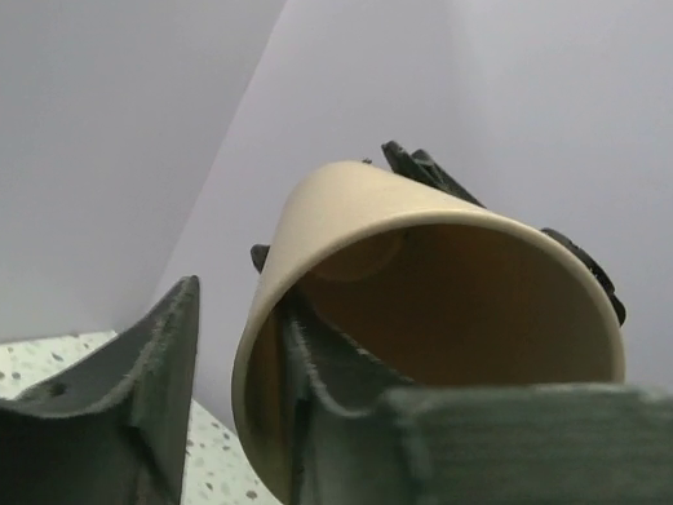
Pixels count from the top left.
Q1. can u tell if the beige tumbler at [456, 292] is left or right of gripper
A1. Right.

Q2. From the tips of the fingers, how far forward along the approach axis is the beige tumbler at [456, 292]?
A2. About 1.4 cm.

